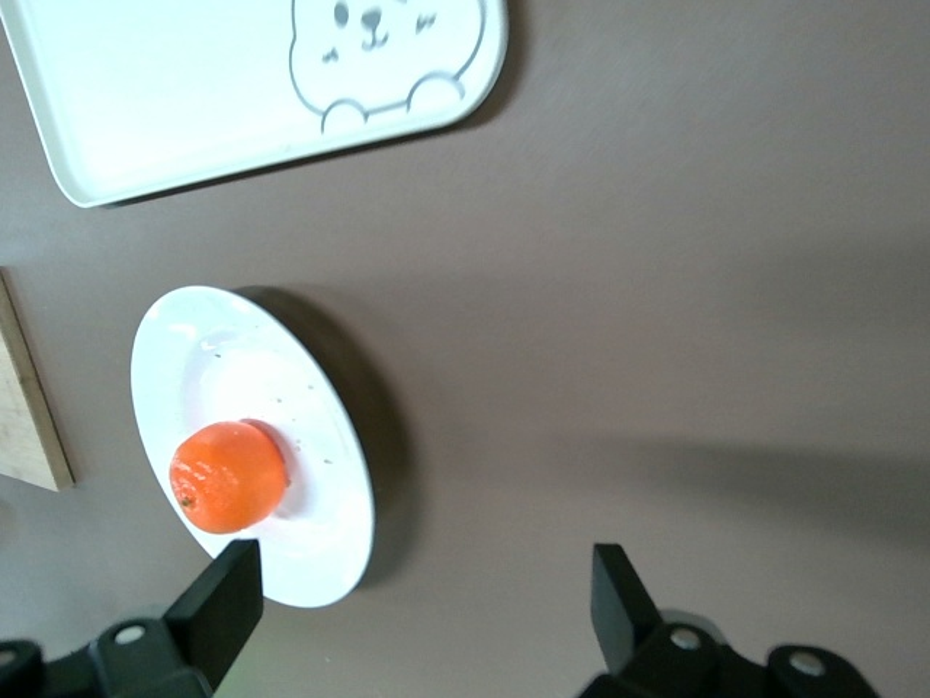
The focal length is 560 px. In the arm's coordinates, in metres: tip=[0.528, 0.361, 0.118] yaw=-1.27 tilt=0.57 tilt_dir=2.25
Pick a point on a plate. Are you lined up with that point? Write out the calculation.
Plate: pixel (214, 359)
Going straight down, the gripper lands at: (577, 406)
Offset right in the picture ≈ -0.251 m
Offset up in the picture ≈ -0.013 m, after correcting for the viewing angle (in raw pixels, the point is above the landing spot)
Picture right, in the arm's axes = (cos(yaw), sin(yaw)) = (cos(-1.27), sin(-1.27)) = (0.296, -0.955)
Picture up, in the arm's axes = (-sin(yaw), cos(yaw)) = (0.955, 0.296)
Move = offset right * picture right + offset up * picture up = -0.251 * (0.296, -0.955) + (-0.013) * (0.955, 0.296) = (-0.087, 0.236) m
Target = tip + move = (0.528, 0.361) + (-0.087, 0.236) = (0.441, 0.597) m
Length of the move = sqrt((-0.087)^2 + 0.236^2) = 0.252 m
Lined up (within 0.02 m)? 0.252 >= 0.02, so no
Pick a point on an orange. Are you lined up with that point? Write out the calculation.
Orange: pixel (227, 473)
Going straight down, the gripper lands at: (577, 406)
Offset right in the picture ≈ -0.203 m
Offset up in the picture ≈ -0.068 m
Picture right, in the arm's axes = (cos(yaw), sin(yaw)) = (cos(-1.27), sin(-1.27)) = (0.296, -0.955)
Picture up, in the arm's axes = (-sin(yaw), cos(yaw)) = (0.955, 0.296)
Move = offset right * picture right + offset up * picture up = -0.203 * (0.296, -0.955) + (-0.068) * (0.955, 0.296) = (-0.125, 0.174) m
Target = tip + move = (0.528, 0.361) + (-0.125, 0.174) = (0.403, 0.535) m
Length of the move = sqrt((-0.125)^2 + 0.174^2) = 0.214 m
Lined up (within 0.02 m)? 0.214 >= 0.02, so no
